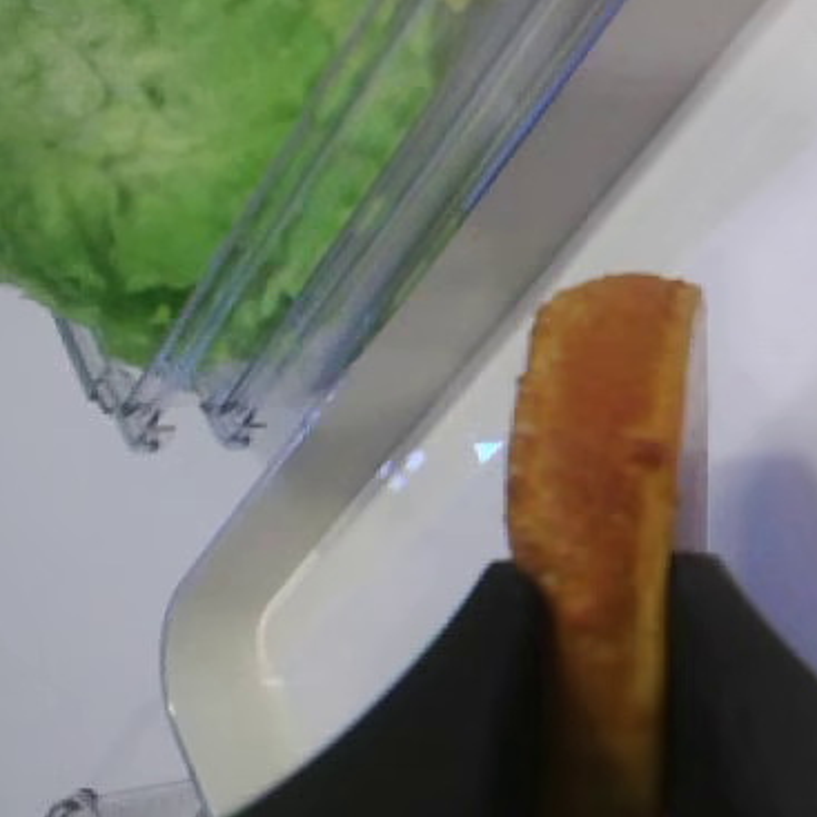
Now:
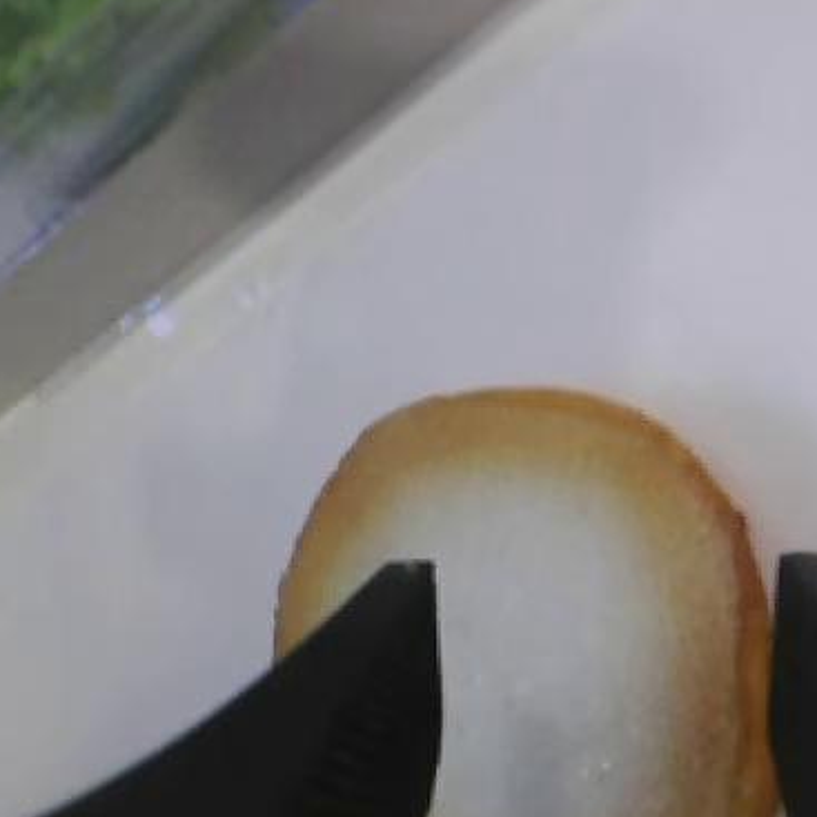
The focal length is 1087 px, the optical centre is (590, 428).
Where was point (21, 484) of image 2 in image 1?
[321, 626]
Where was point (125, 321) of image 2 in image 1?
[380, 475]
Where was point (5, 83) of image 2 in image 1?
[262, 317]
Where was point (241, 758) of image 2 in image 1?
on the gripper
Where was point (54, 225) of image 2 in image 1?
[313, 414]
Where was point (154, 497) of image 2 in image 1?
[436, 621]
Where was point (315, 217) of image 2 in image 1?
[521, 360]
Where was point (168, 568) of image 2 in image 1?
hidden
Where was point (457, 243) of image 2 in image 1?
hidden
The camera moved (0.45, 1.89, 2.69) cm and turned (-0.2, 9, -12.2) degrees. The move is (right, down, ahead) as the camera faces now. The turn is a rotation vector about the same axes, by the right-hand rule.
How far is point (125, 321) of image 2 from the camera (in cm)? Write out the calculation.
Same point in image 1: (380, 475)
Lens distortion: small
Corrected for the turn = (380, 475) rotated by (0.2, -9, 12.2) degrees = (192, 407)
Parallax in y = 407 - 321 = 86 px
Pixels from centre = 407 - 428 = -21 px
Depth = (focal length * move down - pixels from centre * move ahead) / parallax = (1087 * 1.89 - (-21) * 2.69) / 86 = (2054.43 - (-56.49)) / 86 = 2110.92 / 86 = 24.5 cm
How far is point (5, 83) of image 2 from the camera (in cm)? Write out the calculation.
Same point in image 1: (262, 317)
Lens distortion: small
Corrected for the turn = (262, 317) rotated by (0.2, -9, 12.2) degrees = (100, 216)
Parallax in y = 216 - 83 = 133 px
Pixels from centre = 216 - 428 = -212 px
Depth = (focal length * move down - pixels from centre * move ahead) / parallax = (1087 * 1.89 - (-212) * 2.69) / 133 = (2054.43 - (-570.28)) / 133 = 2624.71 / 133 = 19.7 cm
